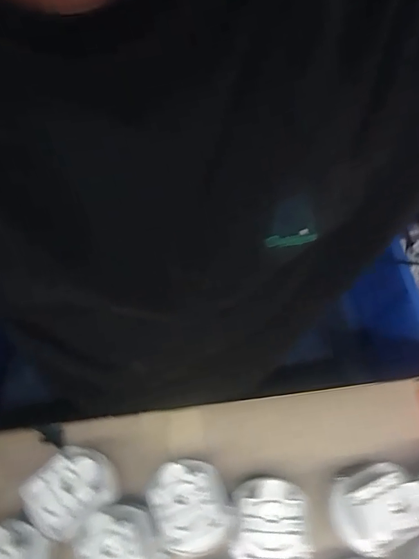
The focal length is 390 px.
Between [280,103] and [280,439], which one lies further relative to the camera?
[280,439]

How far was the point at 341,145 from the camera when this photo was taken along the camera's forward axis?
0.620ft

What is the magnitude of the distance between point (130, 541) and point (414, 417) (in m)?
0.264

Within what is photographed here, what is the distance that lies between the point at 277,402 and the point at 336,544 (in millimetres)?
127

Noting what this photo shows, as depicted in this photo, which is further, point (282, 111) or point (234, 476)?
point (234, 476)

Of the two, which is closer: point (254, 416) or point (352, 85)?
point (352, 85)

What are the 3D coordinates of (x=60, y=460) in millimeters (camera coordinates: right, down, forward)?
(-118, 145, 303)

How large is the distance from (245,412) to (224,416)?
0.067 feet

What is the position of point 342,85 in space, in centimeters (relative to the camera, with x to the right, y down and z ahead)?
(5.5, -7.8, 17.2)

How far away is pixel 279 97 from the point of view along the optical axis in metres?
0.174

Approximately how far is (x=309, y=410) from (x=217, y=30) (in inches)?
11.85

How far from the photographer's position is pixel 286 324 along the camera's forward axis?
0.315 meters

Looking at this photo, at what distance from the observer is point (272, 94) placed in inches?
6.83

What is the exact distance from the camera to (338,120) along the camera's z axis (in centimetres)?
18.1

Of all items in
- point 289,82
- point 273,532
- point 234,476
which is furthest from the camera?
point 234,476

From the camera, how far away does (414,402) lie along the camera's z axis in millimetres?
342

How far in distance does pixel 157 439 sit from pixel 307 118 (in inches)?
11.36

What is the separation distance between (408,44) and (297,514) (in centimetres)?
28.9

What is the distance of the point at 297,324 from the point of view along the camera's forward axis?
31.7 cm

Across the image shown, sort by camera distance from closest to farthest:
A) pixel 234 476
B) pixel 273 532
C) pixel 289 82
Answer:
pixel 289 82 → pixel 273 532 → pixel 234 476

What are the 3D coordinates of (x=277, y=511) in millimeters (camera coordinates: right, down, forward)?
(52, 176, 276)

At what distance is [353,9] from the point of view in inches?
6.25

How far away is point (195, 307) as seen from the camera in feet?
0.960
